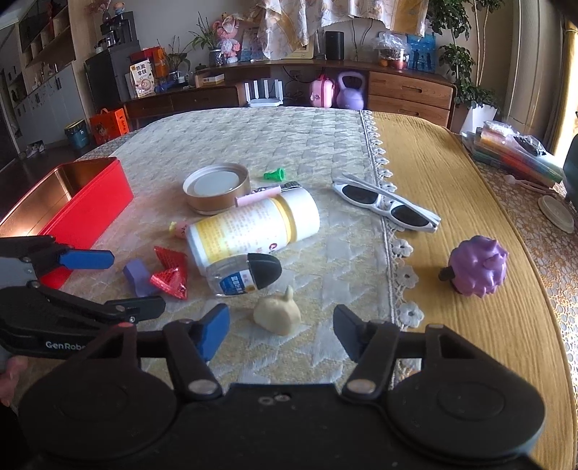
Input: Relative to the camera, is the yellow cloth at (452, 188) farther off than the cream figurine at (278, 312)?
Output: Yes
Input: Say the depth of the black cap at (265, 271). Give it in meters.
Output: 0.188
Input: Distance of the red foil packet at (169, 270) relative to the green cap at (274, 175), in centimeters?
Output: 17.7
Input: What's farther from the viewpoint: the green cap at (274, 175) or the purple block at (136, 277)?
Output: green cap
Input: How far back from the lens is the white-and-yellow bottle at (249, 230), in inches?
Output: 8.0
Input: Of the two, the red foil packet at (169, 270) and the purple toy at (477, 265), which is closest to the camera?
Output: purple toy
